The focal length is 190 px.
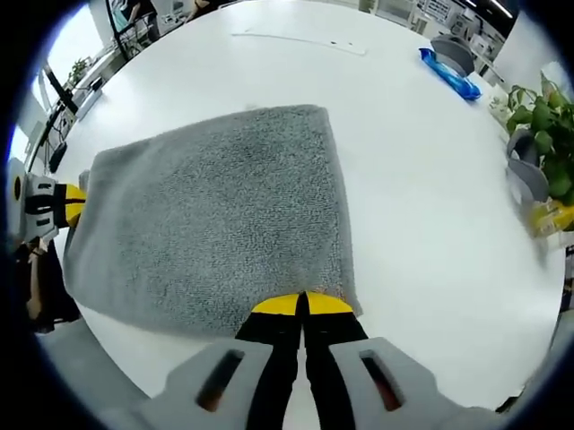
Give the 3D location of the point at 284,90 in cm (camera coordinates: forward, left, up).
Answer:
(18.4, 1.4, 13.6)

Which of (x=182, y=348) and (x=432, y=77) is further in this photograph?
(x=432, y=77)

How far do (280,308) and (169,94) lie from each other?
0.296 meters

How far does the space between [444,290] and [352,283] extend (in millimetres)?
99

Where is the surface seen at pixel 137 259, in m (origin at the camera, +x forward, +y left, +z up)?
(0.111, 0.131, -0.041)

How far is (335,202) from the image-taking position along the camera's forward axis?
0.415ft

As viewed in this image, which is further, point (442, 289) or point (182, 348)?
point (442, 289)

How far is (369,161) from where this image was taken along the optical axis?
15.6 centimetres

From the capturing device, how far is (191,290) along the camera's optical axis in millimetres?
108

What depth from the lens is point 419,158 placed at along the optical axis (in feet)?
0.531

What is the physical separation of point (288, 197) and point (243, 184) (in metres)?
0.034

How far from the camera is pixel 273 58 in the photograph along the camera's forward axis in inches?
8.33

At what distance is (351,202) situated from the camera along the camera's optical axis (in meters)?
0.144

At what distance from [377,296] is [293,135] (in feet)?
0.453

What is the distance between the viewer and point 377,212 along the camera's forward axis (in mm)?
142

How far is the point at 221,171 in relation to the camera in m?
0.132

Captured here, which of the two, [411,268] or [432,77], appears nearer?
[411,268]
